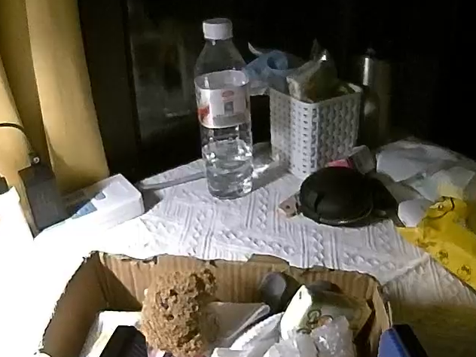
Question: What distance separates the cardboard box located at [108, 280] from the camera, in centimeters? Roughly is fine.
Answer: about 42 cm

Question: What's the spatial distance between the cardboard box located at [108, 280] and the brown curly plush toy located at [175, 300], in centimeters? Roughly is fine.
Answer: about 11 cm

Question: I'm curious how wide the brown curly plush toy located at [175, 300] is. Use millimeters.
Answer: about 49 mm

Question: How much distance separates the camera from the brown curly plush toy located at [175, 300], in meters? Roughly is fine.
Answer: about 0.35 m

